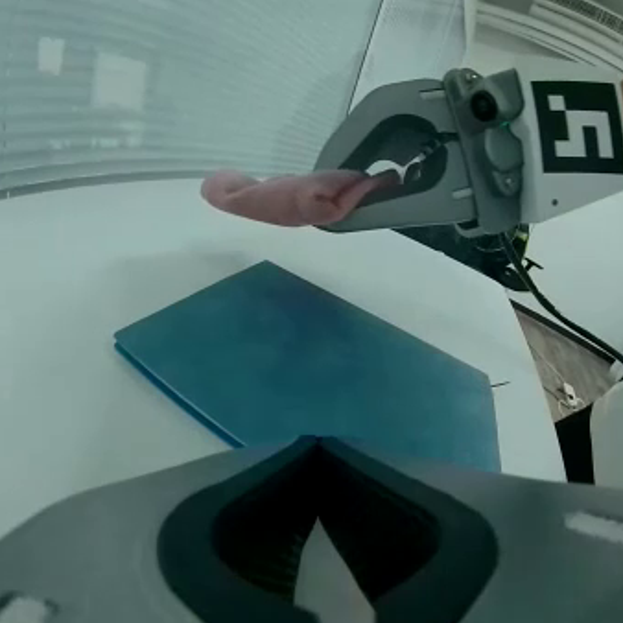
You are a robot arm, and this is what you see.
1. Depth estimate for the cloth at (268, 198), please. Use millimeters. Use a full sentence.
Looking through the camera, the cloth at (268, 198) is about 145 millimeters away.
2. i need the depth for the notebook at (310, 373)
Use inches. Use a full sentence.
Seen from the camera, the notebook at (310, 373) lies at a depth of 6.1 inches.
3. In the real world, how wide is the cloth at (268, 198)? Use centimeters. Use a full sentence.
From the image, the width of the cloth at (268, 198) is estimated at 2.7 centimeters.
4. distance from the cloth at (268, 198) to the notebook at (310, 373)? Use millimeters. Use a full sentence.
Taking depth into account, the cloth at (268, 198) and the notebook at (310, 373) are 100 millimeters apart.
